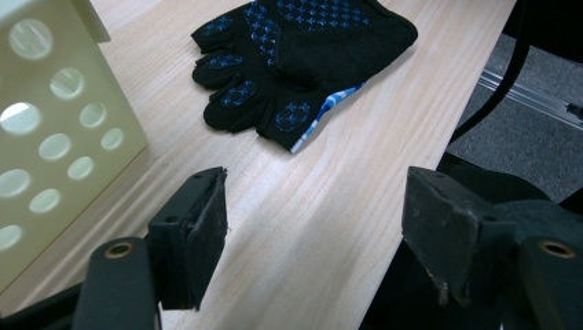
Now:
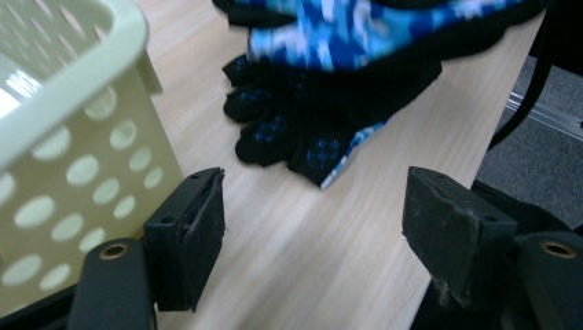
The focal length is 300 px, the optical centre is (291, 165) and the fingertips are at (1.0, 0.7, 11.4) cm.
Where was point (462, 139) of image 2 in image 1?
[438, 104]
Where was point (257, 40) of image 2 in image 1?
out of view
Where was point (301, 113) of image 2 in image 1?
[272, 78]
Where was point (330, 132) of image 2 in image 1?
[300, 96]
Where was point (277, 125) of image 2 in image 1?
[246, 90]
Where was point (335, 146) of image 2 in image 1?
[305, 109]
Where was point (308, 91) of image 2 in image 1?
[279, 55]
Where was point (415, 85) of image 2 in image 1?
[390, 50]
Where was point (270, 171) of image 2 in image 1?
[239, 137]
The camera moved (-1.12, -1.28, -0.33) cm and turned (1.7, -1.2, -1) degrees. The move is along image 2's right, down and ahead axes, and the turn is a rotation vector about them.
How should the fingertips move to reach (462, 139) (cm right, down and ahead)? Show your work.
Same point in image 1: (438, 104)
Lens distortion: small
Without the rotation = (438, 104) rotated by (-1.7, 1.2, 1) degrees = (446, 115)
Disparity in y = 115 - 139 = -24 px
Pixels from centre = 115 - 165 = -50 px
Depth = (focal length * move down - pixels from centre * move ahead) / disparity = (300 * (-1.28) - (-50) * (-0.33)) / (-24) = (-384 - 16.5) / (-24) = -400.5 / (-24) = 16.7 cm
Right of the camera = (x - centre x) * depth / focal length = (462 - 291) * 16.7 / 300 = 9.5 cm
Down from the camera = (y - centre y) * depth / focal length = (139 - 165) * 16.7 / 300 = -1.4 cm
Offset = (right, down, depth) - fingertips = (9.5, -1.4, 16.7) - (1.0, 0.7, 11.4) = (8.5, -2.1, 5.3) cm
Between the fingers? no
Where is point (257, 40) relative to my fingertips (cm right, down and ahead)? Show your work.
Same point in image 1: out of view, so can't triangulate
Depth ≈ 12.0 cm
Right of the camera = (x - centre x) * depth / focal length = (257 - 291) * 12.0 / 300 = -1.4 cm
Down from the camera = (y - centre y) * depth / focal length = (40 - 165) * 12.0 / 300 = -5.0 cm
Offset = (right, down, depth) - fingertips = (-1.4, -5.0, 12.0) - (1.0, 0.7, 11.4) = (-2.4, -5.7, 0.6) cm
Between the fingers? no
